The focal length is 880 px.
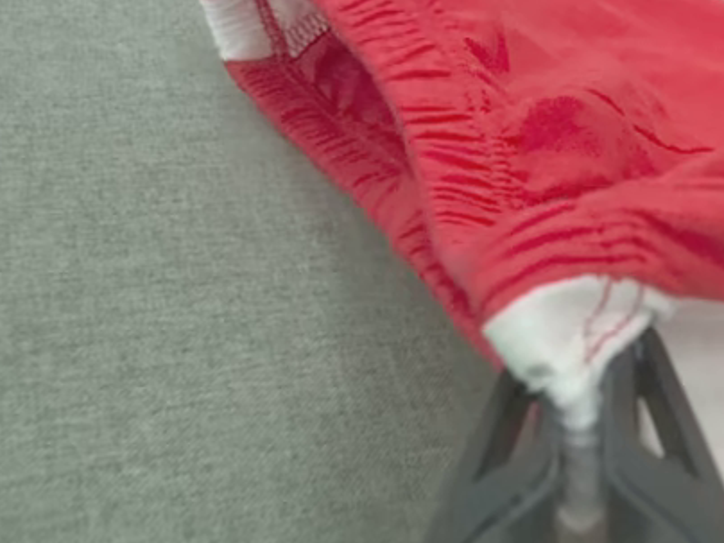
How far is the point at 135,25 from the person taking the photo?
26.2 cm

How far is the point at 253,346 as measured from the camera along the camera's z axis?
7.15 inches

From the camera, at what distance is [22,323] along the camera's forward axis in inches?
7.14

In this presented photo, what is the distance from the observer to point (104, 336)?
0.18 metres

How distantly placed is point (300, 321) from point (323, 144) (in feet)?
0.17

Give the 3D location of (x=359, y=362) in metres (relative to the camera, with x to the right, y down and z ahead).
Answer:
(0.000, 0.018, 0.181)

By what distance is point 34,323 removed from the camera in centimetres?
18.2

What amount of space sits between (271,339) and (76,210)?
2.10 inches

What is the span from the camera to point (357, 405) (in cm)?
17.4

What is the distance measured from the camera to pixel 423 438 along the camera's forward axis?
0.558 ft

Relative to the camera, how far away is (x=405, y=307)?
19.3cm

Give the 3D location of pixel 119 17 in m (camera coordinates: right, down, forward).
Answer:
(-0.065, -0.071, 0.266)

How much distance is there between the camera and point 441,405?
17.5cm

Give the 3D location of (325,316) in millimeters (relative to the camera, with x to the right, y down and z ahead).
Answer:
(-7, 9, 189)
